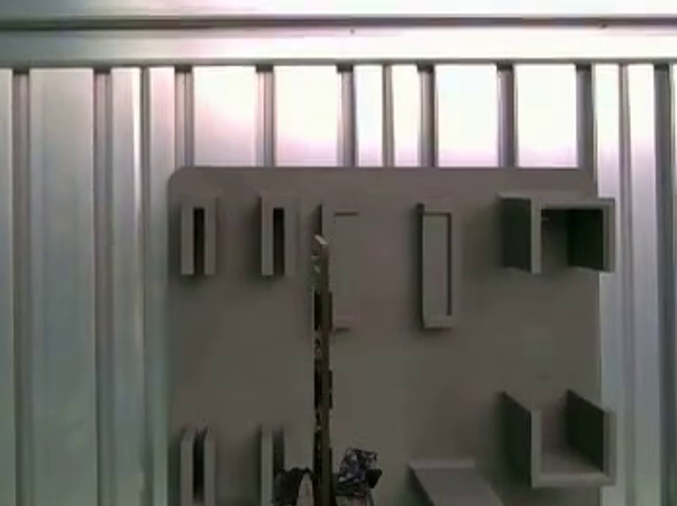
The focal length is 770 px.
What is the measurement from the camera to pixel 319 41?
370mm

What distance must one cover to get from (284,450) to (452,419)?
0.08m

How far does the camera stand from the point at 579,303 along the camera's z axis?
388mm

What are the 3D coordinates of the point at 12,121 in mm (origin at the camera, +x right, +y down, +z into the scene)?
(-159, -64, 358)

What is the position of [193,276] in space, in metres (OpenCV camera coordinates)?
(-0.070, 0.011, 0.366)

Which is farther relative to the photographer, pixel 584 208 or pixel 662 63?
pixel 662 63

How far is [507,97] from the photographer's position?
38.5 centimetres

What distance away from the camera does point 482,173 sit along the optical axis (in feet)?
1.24

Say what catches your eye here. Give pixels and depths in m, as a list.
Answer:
- mauve-grey plastic fixture plate [388, 402]: 0.381 m

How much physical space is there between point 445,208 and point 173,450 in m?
0.17

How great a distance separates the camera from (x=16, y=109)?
359 mm

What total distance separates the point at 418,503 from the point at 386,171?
161 millimetres

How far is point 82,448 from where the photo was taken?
1.224 feet

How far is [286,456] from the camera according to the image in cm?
37.5

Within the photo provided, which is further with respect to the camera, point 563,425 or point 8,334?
point 563,425

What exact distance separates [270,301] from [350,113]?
0.327 feet

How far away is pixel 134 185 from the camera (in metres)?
0.37

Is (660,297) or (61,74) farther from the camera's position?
(660,297)
